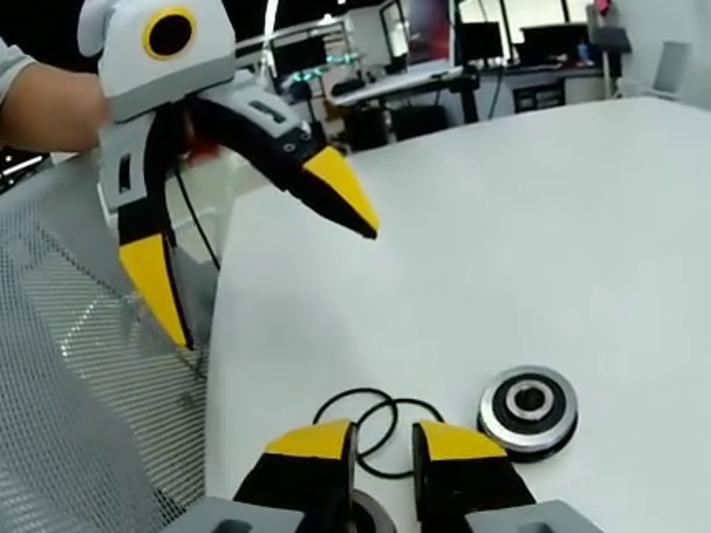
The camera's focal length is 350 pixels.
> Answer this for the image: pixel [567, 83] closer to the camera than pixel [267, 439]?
no
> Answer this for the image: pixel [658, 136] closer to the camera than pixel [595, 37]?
yes
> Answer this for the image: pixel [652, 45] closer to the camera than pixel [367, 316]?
no
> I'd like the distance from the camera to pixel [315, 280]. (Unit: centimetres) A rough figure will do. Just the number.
28
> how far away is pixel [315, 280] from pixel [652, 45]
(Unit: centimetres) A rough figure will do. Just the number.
227
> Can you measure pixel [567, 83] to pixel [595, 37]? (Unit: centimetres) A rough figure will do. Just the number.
40
